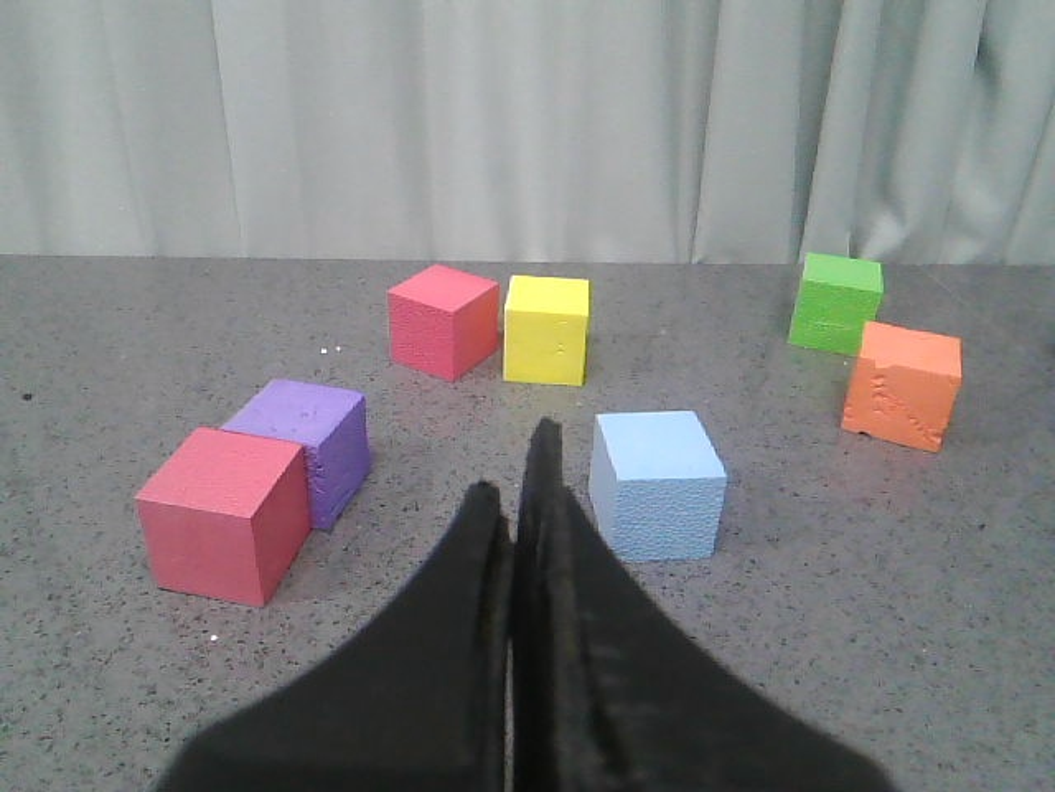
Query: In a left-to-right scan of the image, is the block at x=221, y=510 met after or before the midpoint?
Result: Before
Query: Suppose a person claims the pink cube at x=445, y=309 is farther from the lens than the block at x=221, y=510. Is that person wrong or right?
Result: Right
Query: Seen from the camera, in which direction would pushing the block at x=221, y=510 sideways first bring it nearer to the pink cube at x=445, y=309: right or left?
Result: Right
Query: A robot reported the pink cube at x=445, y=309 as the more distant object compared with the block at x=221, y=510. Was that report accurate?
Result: Yes
